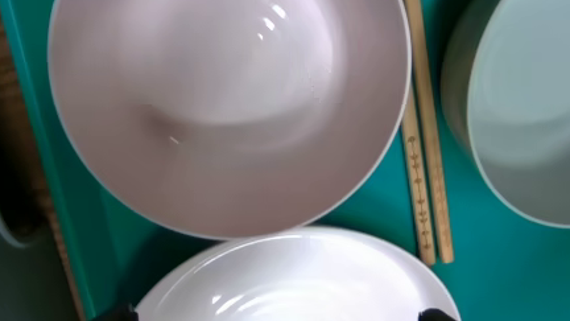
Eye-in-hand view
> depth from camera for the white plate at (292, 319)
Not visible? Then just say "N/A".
23.3cm
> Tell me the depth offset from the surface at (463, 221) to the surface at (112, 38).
-6.9cm
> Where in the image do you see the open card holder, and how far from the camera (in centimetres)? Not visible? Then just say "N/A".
N/A
